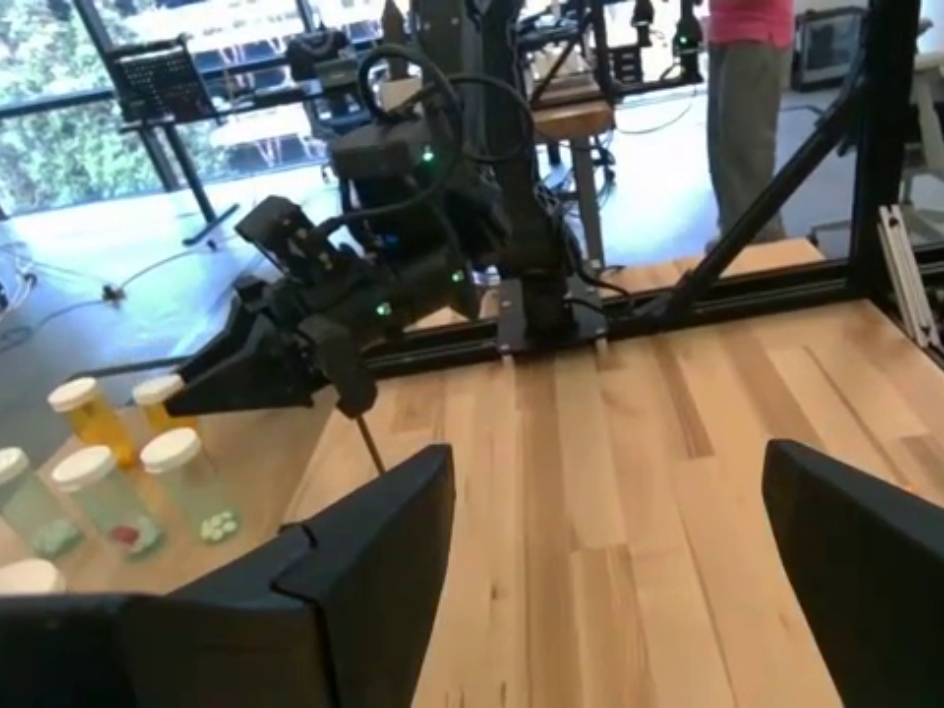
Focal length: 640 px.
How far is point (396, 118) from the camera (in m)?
0.410
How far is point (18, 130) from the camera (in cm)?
372.3
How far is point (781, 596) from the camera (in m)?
0.423
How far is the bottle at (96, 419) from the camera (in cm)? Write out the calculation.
Actual span ≈ 6.5 cm
Edges: (66, 384), (134, 463)
Span in pixels = sqrt((134 - 66)^2 + (463 - 384)^2) = 104 px
Distance = focal length * actual span / span in pixels = 640 * 6.5 / 104 = 40.0 cm
